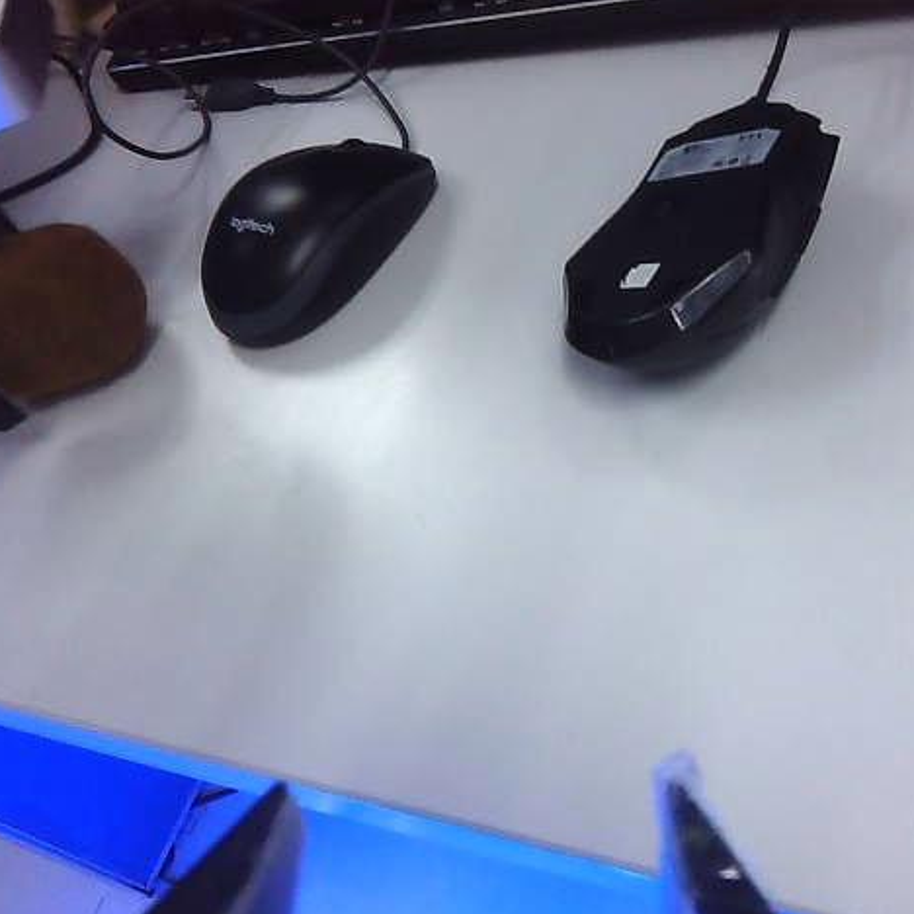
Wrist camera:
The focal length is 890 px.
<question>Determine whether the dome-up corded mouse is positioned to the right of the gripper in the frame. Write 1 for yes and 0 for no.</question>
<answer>0</answer>
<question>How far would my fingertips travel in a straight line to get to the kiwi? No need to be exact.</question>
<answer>About 28 cm.</answer>
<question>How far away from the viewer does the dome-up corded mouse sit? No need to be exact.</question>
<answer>About 31 cm.</answer>
